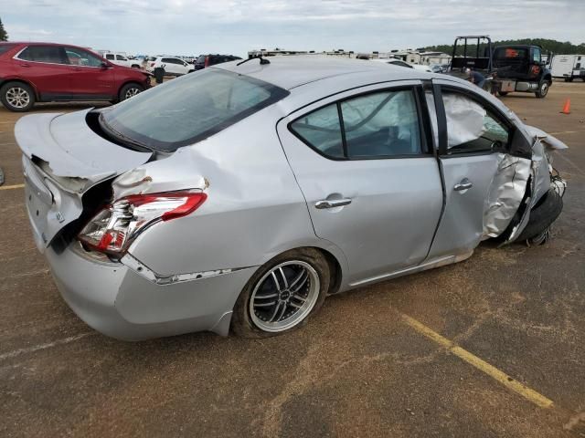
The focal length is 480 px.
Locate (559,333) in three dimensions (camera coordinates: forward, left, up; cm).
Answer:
(310, -171, -74)

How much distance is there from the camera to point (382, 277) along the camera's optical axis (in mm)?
3154

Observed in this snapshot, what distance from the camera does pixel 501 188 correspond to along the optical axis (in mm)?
3812

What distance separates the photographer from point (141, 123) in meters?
2.88

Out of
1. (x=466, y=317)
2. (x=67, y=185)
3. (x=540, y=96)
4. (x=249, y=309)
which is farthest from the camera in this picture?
(x=540, y=96)

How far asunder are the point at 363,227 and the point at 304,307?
605 millimetres

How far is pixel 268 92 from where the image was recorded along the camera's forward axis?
273 centimetres

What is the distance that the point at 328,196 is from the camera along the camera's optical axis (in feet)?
8.49

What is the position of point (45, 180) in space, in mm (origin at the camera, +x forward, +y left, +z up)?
(2385, 1220, 192)

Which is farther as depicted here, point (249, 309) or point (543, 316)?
point (543, 316)

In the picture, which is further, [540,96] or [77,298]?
[540,96]

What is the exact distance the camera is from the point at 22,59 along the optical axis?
435 inches

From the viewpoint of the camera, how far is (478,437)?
2.23 meters

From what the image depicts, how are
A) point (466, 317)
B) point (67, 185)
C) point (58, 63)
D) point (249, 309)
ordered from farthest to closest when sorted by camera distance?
point (58, 63) > point (466, 317) > point (249, 309) > point (67, 185)

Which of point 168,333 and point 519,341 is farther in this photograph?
point 519,341

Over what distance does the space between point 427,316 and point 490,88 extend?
1848 centimetres

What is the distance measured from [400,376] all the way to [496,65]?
21.9 meters

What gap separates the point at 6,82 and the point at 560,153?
38.7 ft

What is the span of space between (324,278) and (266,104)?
105cm

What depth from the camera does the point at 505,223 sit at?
3.94 metres

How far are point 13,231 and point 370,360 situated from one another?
3235mm

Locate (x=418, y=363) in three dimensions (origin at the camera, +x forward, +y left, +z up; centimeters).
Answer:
(271, -71, -81)

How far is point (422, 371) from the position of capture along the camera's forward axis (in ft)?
8.68
